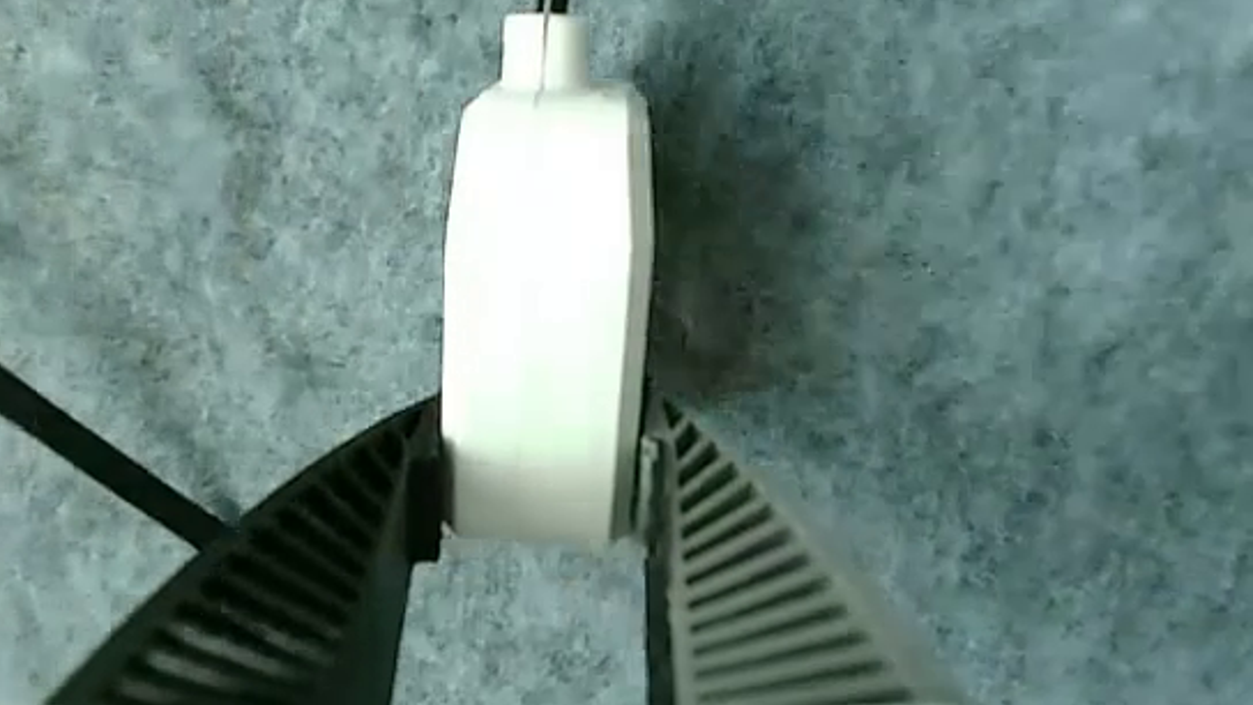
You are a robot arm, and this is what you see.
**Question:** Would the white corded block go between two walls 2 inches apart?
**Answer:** yes

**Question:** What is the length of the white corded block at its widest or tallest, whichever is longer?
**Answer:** The span of the white corded block along its longest direction is 2.4 inches.

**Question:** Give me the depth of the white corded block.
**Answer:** The depth of the white corded block is 4.5 inches.

